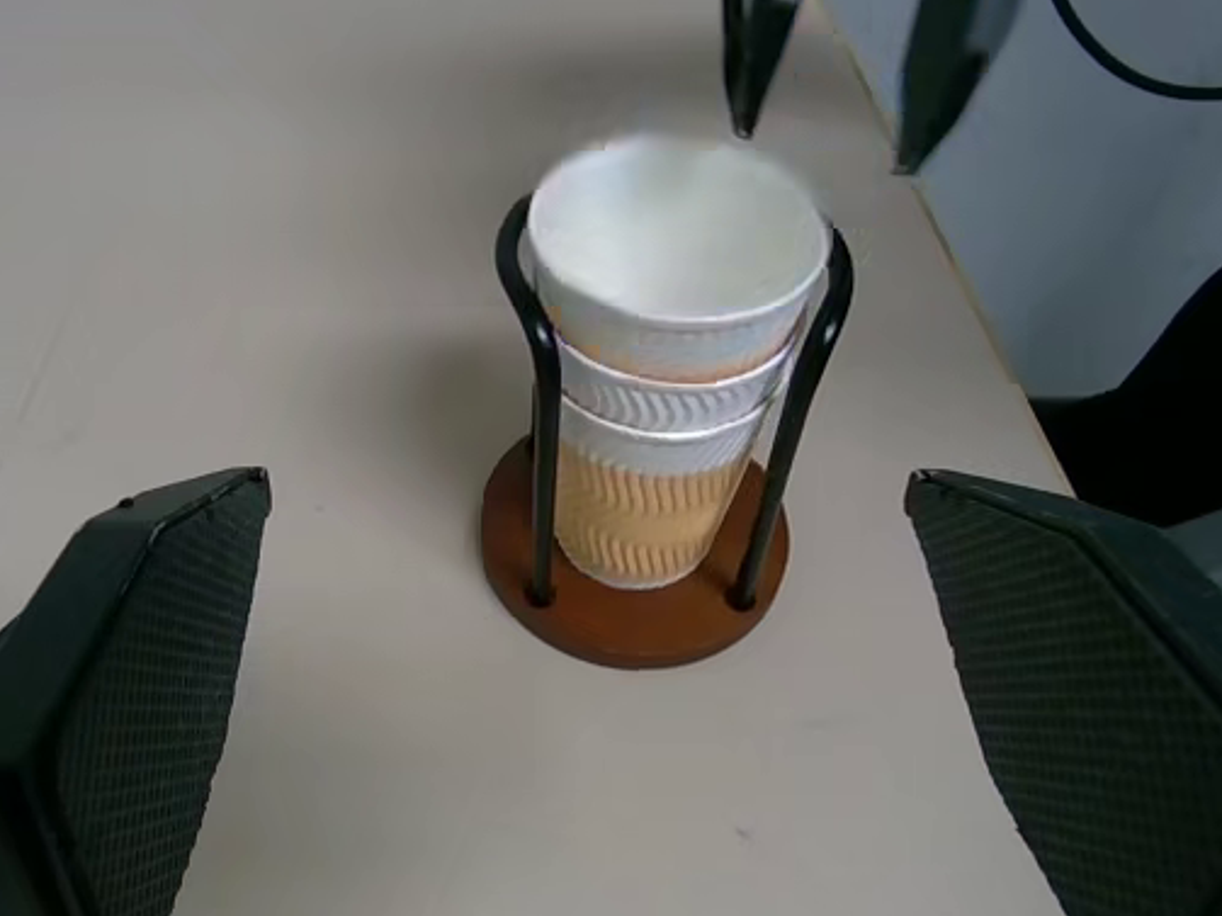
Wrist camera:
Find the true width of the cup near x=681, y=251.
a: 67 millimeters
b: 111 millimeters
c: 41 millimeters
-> a
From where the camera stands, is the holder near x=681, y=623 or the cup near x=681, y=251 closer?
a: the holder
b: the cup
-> b
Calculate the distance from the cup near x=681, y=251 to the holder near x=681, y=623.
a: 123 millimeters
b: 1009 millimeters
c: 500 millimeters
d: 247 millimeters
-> a
